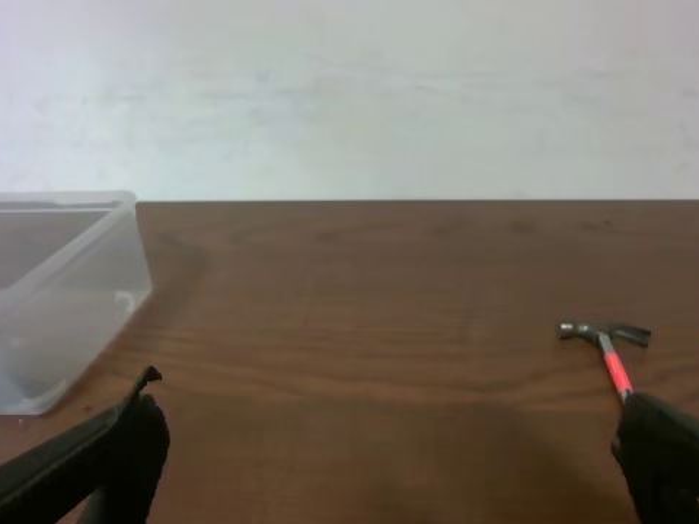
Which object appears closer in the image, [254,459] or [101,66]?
[254,459]

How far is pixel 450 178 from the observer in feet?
1.95

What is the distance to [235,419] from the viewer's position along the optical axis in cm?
32.5

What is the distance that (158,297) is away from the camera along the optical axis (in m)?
0.47

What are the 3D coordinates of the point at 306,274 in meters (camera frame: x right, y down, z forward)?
(-0.042, 0.012, 0.481)

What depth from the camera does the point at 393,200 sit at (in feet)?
2.04

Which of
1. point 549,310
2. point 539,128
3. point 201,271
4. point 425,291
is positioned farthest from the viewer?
point 539,128

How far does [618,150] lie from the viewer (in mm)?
541

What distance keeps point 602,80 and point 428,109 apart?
0.644 feet

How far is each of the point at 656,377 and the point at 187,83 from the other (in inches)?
22.64

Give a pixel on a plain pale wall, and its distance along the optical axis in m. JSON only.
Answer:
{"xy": [392, 88], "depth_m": 0.549}

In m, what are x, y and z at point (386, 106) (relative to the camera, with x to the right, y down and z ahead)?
(0.045, -0.185, 0.561)

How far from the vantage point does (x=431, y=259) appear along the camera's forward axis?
48.5 cm

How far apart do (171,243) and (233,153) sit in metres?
0.14

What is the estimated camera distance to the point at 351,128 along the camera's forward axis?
58.1 centimetres

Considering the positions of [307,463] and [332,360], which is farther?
[332,360]

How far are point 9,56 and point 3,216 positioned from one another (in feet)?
0.92

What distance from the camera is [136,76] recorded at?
590 millimetres
